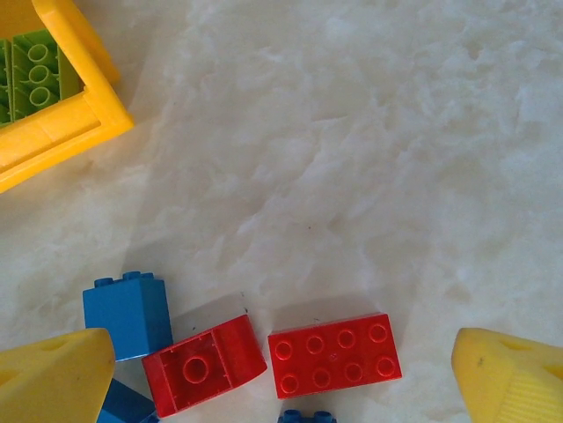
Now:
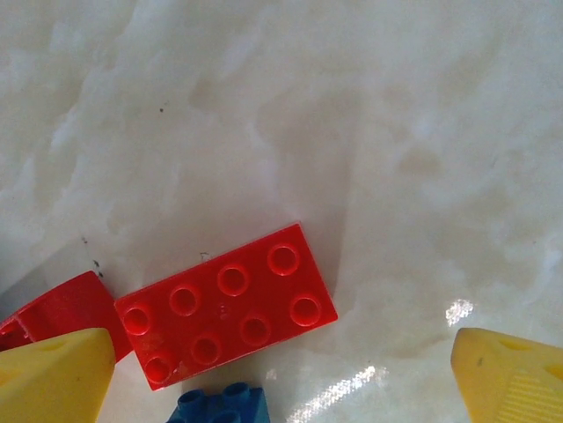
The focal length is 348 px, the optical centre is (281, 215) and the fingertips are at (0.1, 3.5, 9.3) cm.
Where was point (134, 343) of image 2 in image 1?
[275, 364]
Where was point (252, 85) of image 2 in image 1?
[366, 225]
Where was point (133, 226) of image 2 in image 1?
[275, 293]
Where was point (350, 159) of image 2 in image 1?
[416, 282]
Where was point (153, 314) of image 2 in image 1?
[294, 348]
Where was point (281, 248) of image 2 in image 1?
[377, 325]
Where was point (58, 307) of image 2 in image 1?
[233, 332]
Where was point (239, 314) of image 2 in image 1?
[345, 360]
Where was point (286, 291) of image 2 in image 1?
[376, 352]
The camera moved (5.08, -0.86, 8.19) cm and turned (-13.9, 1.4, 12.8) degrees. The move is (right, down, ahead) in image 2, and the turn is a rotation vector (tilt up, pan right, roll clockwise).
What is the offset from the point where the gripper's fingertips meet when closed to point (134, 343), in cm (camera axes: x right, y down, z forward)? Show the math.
In image 1: (275, 364)
Lens distortion: small
Corrected for the turn = (275, 364) rotated by (13.9, -1.4, -12.8) degrees = (289, 271)
Disparity in x = 289 - 134 = 155 px
Pixels from centre = 289 - 281 = 8 px
Depth = (focal length × move right - pixels from centre × move ahead) / disparity = (348 × 5.08 - 8 × 8.19) / 155 = (1767.84 - 65.52) / 155 = 1702.32 / 155 = 11.0 cm
Right of the camera = (x - centre x) × depth / focal length = (134 - 281) × 11.0 / 348 = -4.6 cm
Down from the camera = (y - centre y) × depth / focal length = (343 - 215) × 11.0 / 348 = 4.0 cm
Offset = (right, down, depth) - fingertips = (-4.6, 4.0, 11.0) - (0.1, 3.5, 9.3) = (-4.7, 0.5, 1.7) cm
Between the fingers? maybe
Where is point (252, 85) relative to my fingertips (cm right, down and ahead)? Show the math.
In image 1: (366, 225)
Lens distortion: small
Corrected for the turn = (366, 225) rotated by (13.9, -1.4, -12.8) degrees = (350, 121)
Disparity in x = 350 - 252 = 98 px
Pixels from centre = 350 - 281 = 69 px
Depth = (focal length × move right - pixels from centre × move ahead) / disparity = (348 × 5.08 - 69 × 8.19) / 98 = (1767.84 - 565.11) / 98 = 1202.73 / 98 = 12.3 cm
Right of the camera = (x - centre x) × depth / focal length = (252 - 281) × 12.3 / 348 = -1.0 cm
Down from the camera = (y - centre y) × depth / focal length = (85 - 215) × 12.3 / 348 = -4.6 cm
Offset = (right, down, depth) - fingertips = (-1.0, -4.6, 12.3) - (0.1, 3.5, 9.3) = (-1.1, -8.1, 3.0) cm
Between the fingers? no
